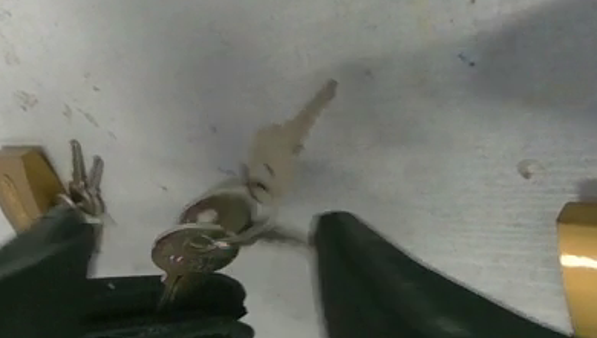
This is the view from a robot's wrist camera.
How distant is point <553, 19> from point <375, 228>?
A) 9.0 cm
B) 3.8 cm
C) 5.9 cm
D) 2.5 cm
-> A
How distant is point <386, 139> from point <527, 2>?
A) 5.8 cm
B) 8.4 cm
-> A
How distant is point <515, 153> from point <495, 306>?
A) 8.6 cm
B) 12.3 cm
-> A
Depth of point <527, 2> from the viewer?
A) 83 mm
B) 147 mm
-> B
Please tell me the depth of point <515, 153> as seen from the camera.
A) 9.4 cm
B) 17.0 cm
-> B
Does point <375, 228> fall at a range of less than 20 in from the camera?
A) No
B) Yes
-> B
